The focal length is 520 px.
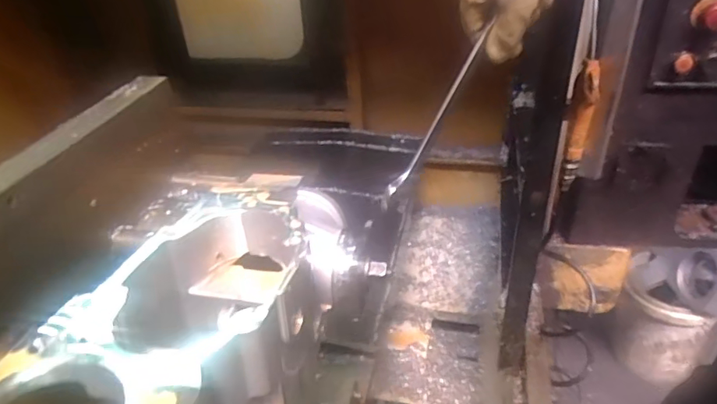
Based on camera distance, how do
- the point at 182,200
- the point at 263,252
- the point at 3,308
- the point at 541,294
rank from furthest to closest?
the point at 541,294, the point at 182,200, the point at 263,252, the point at 3,308

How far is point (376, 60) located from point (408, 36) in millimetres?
137

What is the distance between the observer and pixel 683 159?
2.967 ft

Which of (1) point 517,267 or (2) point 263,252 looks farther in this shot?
(1) point 517,267

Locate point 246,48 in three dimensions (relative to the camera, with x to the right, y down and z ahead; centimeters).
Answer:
(-46.4, -63.5, 213.9)

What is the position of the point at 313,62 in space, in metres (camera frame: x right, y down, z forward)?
(-0.149, -0.464, 1.713)

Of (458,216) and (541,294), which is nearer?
(541,294)

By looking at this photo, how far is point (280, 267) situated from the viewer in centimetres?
50.0

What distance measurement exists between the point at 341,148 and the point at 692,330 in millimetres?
1264

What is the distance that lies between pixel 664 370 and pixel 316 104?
151.8 centimetres

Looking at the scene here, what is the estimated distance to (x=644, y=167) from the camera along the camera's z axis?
3.061 ft

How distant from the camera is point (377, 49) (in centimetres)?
175.2

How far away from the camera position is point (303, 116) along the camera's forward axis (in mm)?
1848

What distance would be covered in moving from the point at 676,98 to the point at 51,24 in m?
1.795

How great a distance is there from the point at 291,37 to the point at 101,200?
5.838 ft

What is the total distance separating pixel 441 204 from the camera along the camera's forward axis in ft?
6.279

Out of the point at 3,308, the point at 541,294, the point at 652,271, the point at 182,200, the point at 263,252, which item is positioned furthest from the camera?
the point at 652,271

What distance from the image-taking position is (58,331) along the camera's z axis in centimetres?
34.4

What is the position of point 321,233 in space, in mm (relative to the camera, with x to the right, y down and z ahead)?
(-38, 33, 531)

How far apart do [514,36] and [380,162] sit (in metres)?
1.137

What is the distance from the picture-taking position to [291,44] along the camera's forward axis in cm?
219.1

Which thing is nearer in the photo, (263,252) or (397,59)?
(263,252)

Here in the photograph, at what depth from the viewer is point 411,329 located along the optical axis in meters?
1.637
